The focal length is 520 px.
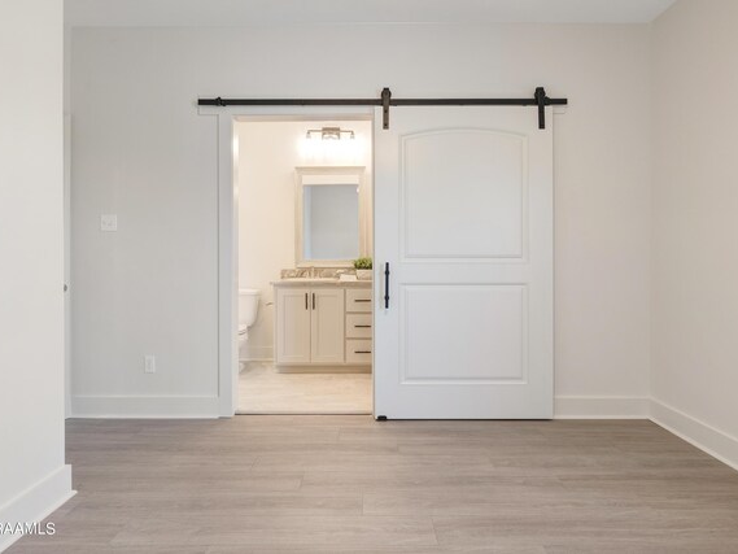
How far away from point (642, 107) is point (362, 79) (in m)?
1.84

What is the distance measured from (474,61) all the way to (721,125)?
57.8 inches

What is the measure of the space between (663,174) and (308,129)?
11.0 feet

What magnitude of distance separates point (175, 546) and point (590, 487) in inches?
69.4

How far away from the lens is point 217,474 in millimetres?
2491

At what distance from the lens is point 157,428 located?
3.21 metres

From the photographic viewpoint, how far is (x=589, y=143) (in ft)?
11.3

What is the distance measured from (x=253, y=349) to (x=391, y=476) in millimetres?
3282

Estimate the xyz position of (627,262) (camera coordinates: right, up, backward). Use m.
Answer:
(1.69, 0.09, -3.46)

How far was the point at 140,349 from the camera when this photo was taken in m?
3.45

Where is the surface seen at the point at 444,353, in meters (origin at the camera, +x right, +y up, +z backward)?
(0.49, -0.50, -3.44)

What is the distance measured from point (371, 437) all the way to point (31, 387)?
1.77m

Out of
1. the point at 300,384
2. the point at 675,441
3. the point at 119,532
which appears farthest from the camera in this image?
the point at 300,384

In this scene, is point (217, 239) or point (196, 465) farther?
point (217, 239)

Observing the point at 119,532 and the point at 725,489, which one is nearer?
the point at 119,532

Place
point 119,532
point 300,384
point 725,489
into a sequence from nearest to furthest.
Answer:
1. point 119,532
2. point 725,489
3. point 300,384

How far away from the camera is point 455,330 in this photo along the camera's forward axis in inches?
135

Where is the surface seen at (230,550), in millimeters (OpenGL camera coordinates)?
(-485, -957, -1813)

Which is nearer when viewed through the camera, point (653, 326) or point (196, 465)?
point (196, 465)

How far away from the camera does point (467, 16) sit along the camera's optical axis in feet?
11.0

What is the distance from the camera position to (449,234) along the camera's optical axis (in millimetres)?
3419

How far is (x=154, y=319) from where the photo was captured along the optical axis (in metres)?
3.45

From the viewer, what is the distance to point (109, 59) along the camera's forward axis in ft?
11.2
